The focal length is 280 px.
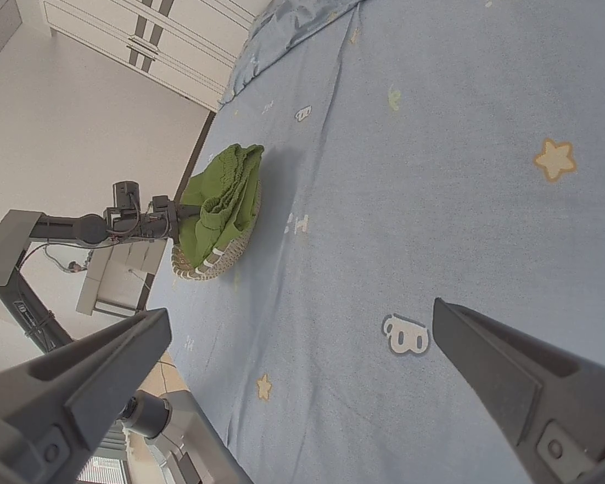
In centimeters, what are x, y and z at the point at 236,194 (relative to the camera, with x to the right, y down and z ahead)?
(-10.6, -7.4, 45.0)

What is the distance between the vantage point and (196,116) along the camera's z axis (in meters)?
2.958

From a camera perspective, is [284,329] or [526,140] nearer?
[526,140]

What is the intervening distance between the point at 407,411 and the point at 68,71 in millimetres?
3840

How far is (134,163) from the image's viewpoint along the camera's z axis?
9.124 ft

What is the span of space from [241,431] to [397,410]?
0.876 ft

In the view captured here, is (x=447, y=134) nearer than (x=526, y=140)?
No

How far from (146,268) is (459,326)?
3.499 m

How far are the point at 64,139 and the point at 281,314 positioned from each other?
3.415 m

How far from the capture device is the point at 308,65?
590 millimetres

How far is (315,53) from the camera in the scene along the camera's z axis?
1.883 feet

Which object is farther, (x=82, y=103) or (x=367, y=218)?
(x=82, y=103)

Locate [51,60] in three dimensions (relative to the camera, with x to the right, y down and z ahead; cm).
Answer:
(-285.2, -185.0, 206.1)

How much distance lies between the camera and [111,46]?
61.86 inches

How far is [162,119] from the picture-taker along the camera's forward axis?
9.192 ft

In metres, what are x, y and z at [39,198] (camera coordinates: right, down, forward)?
(-2.890, -0.311, 2.412)

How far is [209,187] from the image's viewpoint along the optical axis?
1.766 feet

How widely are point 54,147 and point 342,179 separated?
349.2cm

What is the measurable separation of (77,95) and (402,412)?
368.9 cm

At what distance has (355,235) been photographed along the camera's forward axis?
13.43 inches

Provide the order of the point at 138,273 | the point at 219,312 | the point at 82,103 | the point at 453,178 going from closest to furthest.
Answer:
1. the point at 453,178
2. the point at 219,312
3. the point at 82,103
4. the point at 138,273

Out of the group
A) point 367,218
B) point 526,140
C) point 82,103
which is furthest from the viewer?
point 82,103

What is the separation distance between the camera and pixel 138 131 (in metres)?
2.723
